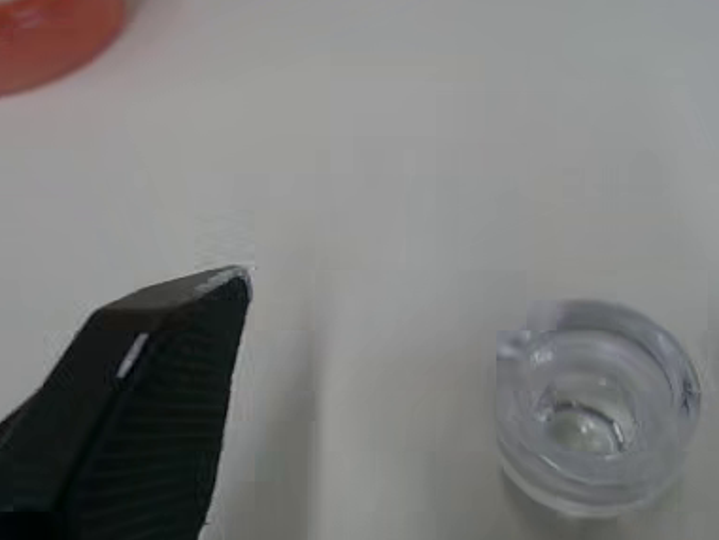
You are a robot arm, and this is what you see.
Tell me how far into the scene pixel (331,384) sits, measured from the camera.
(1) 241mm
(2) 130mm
2
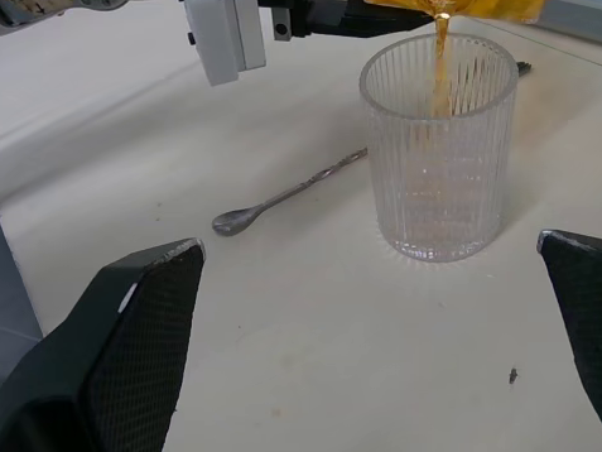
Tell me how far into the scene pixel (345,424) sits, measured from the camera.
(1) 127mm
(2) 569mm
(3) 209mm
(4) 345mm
3
